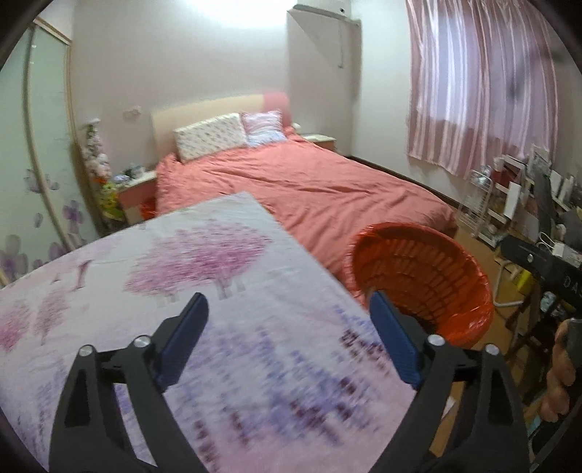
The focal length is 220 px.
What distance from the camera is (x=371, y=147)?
2.78 meters

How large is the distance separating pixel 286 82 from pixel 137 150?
1797 mm

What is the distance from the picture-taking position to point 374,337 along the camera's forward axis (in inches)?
8.45

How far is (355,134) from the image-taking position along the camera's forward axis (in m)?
2.94

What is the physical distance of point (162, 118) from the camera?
5.450 feet

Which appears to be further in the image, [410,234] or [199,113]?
[199,113]

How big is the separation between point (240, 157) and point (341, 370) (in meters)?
1.84

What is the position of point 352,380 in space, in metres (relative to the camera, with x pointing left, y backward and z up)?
(-0.060, -0.179, -0.138)

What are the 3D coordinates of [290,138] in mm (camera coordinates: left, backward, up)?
(-1, -2180, 1036)

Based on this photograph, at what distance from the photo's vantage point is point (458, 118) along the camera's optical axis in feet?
4.98

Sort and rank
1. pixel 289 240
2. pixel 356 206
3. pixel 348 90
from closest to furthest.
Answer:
pixel 289 240 < pixel 356 206 < pixel 348 90

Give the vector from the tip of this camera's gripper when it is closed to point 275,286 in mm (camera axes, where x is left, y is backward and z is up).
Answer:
(18, -157, -29)

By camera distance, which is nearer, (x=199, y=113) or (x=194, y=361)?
(x=194, y=361)

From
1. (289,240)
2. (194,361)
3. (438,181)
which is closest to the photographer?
(194,361)

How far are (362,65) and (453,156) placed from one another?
175.5cm

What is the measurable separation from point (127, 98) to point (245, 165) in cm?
147.6

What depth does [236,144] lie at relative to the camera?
6.424 feet

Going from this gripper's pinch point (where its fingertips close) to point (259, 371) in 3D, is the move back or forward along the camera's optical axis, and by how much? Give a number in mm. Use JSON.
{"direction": "forward", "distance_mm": 62}

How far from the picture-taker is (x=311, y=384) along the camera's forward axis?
0.590 ft

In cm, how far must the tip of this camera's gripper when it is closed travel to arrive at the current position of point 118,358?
9.9

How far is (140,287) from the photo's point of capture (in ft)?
0.93

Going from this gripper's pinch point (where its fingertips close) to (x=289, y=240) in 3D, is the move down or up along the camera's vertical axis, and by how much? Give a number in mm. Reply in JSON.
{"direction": "up", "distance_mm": 30}

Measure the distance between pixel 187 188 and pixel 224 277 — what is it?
117.8cm

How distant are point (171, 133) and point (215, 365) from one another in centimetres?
220.7

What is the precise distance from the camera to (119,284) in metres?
0.28

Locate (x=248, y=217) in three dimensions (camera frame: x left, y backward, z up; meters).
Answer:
(0.082, -0.436, 0.040)
